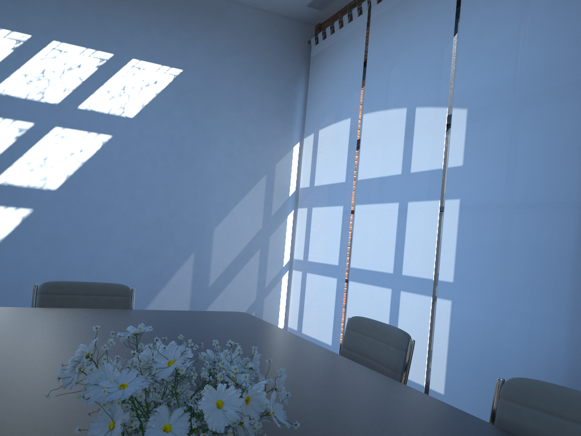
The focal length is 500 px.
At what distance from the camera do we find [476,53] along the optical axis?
370 centimetres

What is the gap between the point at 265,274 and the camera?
6.11 meters

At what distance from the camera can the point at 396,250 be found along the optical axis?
4.36 m

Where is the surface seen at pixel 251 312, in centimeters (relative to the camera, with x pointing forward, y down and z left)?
(604, 89, 47)

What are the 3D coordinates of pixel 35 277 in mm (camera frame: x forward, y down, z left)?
(5032, 393, 2553)

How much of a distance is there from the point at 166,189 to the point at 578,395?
15.9 ft

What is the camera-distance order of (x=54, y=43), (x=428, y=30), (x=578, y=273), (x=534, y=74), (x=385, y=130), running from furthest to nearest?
(x=54, y=43)
(x=385, y=130)
(x=428, y=30)
(x=534, y=74)
(x=578, y=273)

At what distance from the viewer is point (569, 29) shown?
9.95 ft

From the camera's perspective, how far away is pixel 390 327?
2229 mm

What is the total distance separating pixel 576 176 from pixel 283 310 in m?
3.95

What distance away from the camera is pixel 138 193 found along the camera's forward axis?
5.44 meters

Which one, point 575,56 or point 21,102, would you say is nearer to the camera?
point 575,56

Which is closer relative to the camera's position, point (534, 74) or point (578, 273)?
point (578, 273)

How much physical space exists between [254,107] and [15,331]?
4483 mm

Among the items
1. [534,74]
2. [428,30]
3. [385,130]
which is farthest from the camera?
[385,130]

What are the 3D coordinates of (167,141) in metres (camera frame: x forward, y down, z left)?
(5.56, -1.07, 1.36)

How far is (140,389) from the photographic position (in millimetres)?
601

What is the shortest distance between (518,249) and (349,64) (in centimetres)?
296

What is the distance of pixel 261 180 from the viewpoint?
19.9 feet

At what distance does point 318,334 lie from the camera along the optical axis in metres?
5.45

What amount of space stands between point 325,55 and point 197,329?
439 centimetres

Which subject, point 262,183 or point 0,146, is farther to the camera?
point 262,183

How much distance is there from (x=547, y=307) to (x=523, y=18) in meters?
1.91
